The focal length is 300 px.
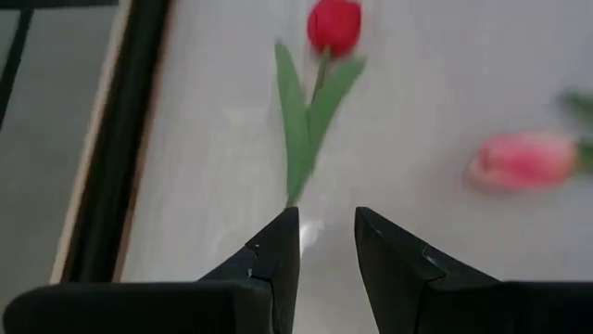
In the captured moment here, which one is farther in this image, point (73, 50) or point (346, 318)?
point (73, 50)

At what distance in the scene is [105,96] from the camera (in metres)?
0.212

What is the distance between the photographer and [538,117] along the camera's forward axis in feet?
0.592

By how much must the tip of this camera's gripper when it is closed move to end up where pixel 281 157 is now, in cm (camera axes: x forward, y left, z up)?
(8.8, 2.2, 2.7)

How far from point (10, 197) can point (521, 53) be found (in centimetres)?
150.0

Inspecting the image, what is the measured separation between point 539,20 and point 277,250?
0.234 meters

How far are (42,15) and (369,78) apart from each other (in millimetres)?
1631

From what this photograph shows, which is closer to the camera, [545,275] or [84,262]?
[545,275]

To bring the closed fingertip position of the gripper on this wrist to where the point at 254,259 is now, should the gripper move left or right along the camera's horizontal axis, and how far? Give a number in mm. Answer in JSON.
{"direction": "left", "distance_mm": 20}

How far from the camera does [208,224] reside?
0.635ft

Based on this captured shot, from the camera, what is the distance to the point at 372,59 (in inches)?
8.04

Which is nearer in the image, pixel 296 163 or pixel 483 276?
pixel 483 276

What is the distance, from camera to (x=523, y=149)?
0.486ft

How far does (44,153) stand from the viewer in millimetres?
1093

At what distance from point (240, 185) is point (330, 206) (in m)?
0.060

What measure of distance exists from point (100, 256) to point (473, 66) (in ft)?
0.882

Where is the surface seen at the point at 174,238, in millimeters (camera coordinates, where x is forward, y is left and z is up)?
(194, 81, -45)

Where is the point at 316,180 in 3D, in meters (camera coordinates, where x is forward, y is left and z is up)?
(0.191, -0.011, -0.007)

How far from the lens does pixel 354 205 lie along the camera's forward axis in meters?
0.184

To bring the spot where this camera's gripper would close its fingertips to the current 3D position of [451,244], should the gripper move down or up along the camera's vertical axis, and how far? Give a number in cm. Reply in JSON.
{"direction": "down", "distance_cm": 2.4}

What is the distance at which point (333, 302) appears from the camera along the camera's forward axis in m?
0.173

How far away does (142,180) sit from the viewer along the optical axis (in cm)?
20.7

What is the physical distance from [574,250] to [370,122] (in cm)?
13.2

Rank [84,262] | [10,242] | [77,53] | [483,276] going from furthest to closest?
[77,53], [10,242], [84,262], [483,276]

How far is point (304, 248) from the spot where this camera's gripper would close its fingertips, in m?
0.078

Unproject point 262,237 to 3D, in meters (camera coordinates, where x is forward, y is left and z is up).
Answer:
(0.080, 0.010, -0.018)

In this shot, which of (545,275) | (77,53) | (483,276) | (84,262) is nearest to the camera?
(483,276)
